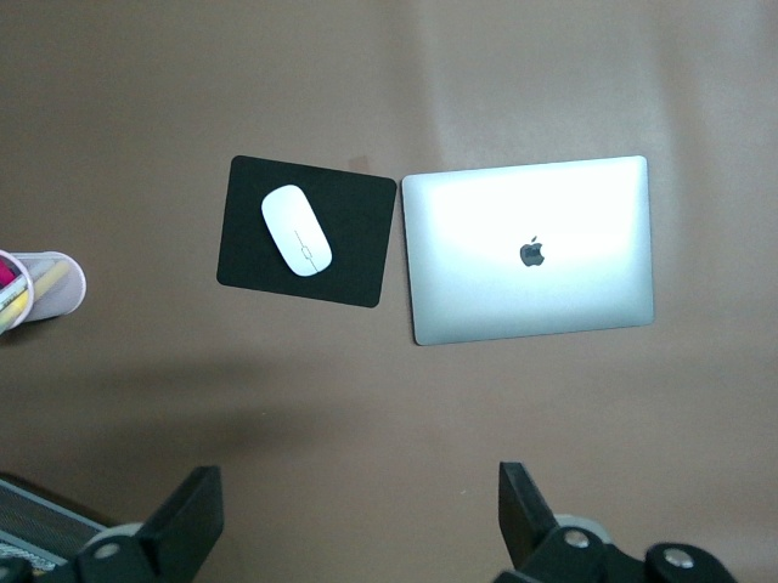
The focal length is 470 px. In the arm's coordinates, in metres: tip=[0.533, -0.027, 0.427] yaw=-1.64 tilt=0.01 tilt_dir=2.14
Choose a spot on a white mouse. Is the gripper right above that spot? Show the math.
White mouse: at (289, 219)
Where the gripper would land: (388, 313)
Error right in the image ≈ -0.115 m
Error up in the image ≈ 0.119 m
Image right, in the arm's axes = (cos(yaw), sin(yaw)) = (cos(-1.64), sin(-1.64)) = (-0.069, -0.998)
Image up, in the arm's axes = (-sin(yaw), cos(yaw)) = (0.998, -0.069)
Move = error right * image right + error up * image up = -0.115 * (-0.069, -0.998) + 0.119 * (0.998, -0.069) = (0.127, 0.107) m
New position = tip + move = (0.533, -0.027) + (0.127, 0.107) = (0.660, 0.080) m
Distance to move = sqrt(0.127^2 + 0.107^2) = 0.166 m
Lined up (within 0.02 m)? 0.166 >= 0.02, so no
